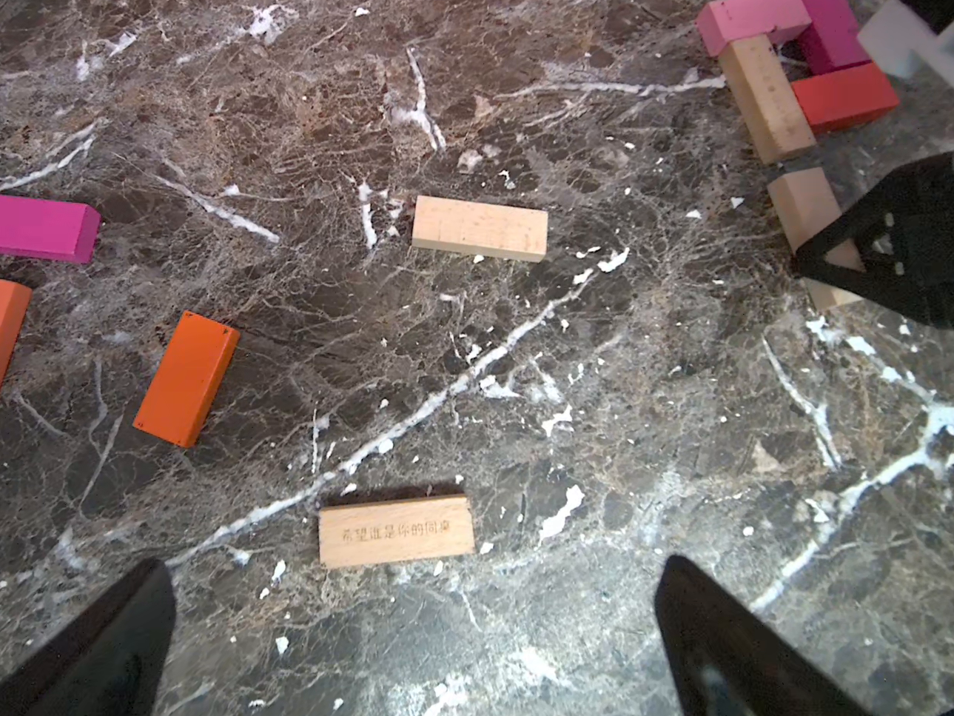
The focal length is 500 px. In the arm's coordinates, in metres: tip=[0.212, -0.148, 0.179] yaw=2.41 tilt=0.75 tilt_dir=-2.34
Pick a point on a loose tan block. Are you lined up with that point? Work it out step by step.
Loose tan block: at (395, 533)
Spot straight below the gripper: (398, 506)
Gap right in the image ≈ -0.002 m
Gap up in the image ≈ -0.011 m
Image right, in the arm's axes = (cos(yaw), sin(yaw)) = (cos(2.41), sin(2.41)) = (-0.744, 0.668)
Image up, in the arm's axes = (-sin(yaw), cos(yaw)) = (-0.668, -0.744)
Move = gap right × image right + gap up × image up = -0.002 × (-0.744, 0.668) + (-0.011) × (-0.668, -0.744) = (0.009, 0.007) m
Target = tip + move = (0.212, -0.148) + (0.009, 0.007) = (0.221, -0.141) m
Distance to move = √(0.009² + 0.007²) = 0.011 m
Lined up (within 0.02 m)? 0.011 < 0.02, so yes
